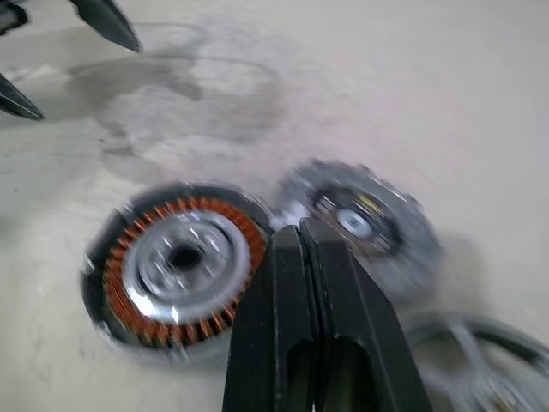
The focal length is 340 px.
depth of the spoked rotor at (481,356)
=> 0.134 meters.
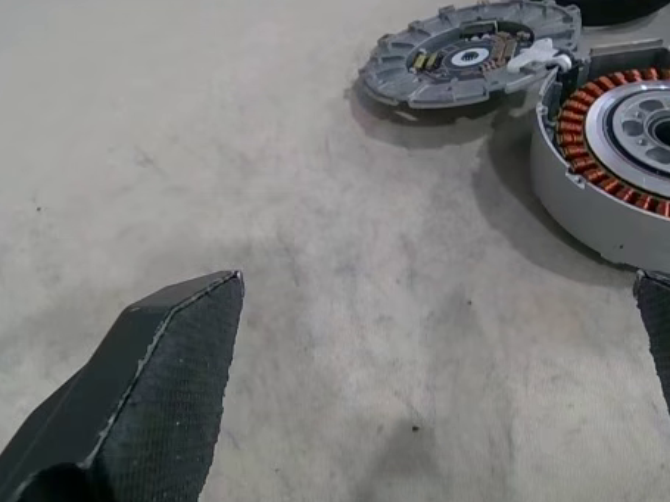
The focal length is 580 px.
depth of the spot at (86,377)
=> 0.070 meters.
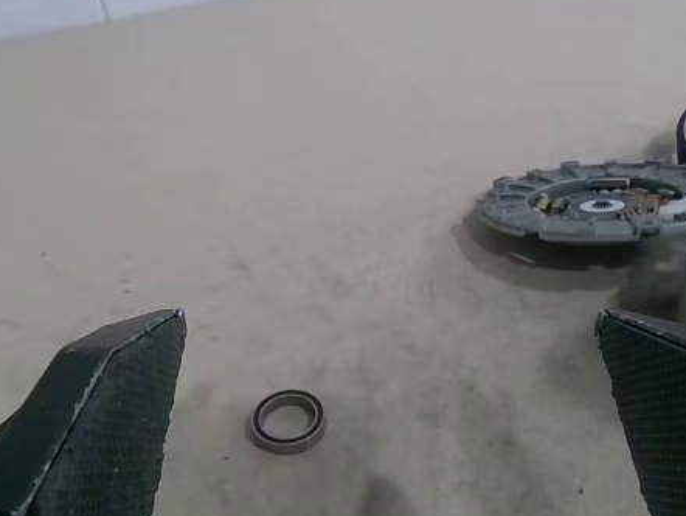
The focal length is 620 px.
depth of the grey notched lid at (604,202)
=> 0.220 meters.
